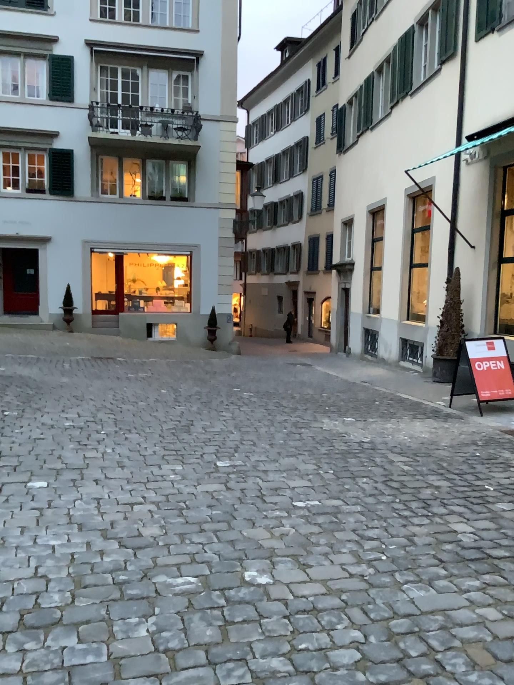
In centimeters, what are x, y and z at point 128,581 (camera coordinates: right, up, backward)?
(-56, -109, -252)

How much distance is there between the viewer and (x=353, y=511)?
3.56 meters

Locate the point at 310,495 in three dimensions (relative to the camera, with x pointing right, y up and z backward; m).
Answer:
(0.37, -1.07, -3.82)

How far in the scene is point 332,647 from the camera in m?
2.14

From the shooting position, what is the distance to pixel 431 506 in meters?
3.70

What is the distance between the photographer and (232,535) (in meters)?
3.09

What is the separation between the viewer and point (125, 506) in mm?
3402

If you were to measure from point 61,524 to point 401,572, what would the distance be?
5.83ft

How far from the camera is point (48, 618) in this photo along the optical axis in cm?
221

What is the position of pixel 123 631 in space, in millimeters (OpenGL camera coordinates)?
(-500, -1118, -2152)

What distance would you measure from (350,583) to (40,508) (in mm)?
1793

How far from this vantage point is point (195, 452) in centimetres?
470

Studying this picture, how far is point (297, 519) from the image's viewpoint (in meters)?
3.38

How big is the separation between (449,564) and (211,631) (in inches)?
52.5

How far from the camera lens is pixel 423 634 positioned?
7.40 feet
